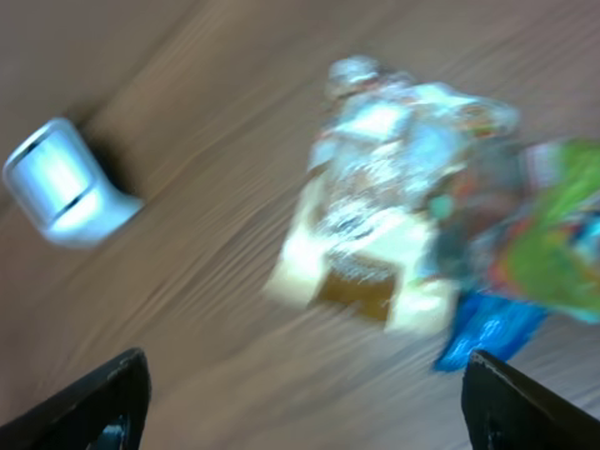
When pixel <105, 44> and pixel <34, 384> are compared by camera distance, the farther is pixel <34, 384>.
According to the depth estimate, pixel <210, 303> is 467 millimetres from the camera.
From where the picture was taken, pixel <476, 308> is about 307 millimetres away.
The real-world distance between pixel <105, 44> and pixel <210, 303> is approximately 326 millimetres.
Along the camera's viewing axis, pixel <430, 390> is 366 millimetres out.
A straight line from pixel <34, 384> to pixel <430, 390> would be 566 millimetres long.
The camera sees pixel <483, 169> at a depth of 318 millimetres.
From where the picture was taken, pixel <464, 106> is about 329 millimetres away.
